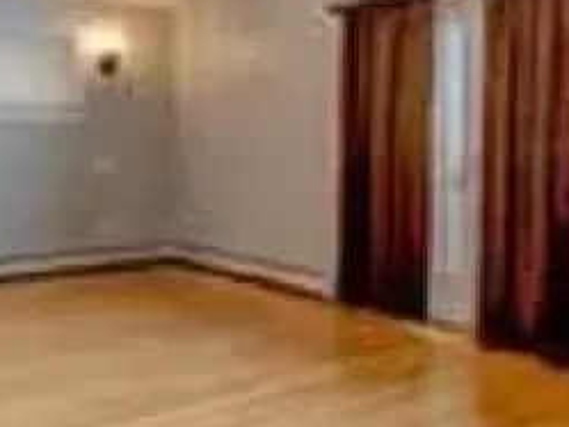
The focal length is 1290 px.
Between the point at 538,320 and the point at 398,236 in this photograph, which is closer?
the point at 538,320

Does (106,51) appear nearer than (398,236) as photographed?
No

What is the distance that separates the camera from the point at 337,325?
7.82m

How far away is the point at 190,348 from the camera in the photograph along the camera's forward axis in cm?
698

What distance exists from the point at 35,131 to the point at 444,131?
358 cm

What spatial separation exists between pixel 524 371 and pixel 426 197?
1709mm

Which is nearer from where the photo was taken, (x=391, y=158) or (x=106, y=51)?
(x=391, y=158)

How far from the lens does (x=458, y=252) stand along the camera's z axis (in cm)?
765

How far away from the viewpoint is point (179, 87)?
10709mm

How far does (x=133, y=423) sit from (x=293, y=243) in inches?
161

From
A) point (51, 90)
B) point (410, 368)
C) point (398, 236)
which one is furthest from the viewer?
point (51, 90)

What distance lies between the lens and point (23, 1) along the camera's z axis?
9764 millimetres

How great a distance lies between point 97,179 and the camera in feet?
33.9

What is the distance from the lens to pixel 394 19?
8025 mm

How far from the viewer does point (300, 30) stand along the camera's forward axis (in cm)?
910

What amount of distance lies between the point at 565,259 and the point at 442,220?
1.35 meters

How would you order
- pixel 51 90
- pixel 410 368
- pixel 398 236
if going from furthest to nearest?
pixel 51 90 > pixel 398 236 > pixel 410 368

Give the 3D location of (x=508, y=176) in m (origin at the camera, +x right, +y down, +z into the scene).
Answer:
(1.22, -0.20, 6.97)

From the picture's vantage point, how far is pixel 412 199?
7.93 m

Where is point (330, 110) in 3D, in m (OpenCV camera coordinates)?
(0.31, -0.70, 8.78)

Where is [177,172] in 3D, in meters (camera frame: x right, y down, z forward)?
(-0.87, -0.34, 10.73)

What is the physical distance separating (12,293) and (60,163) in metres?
1.34

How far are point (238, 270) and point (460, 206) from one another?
8.99ft
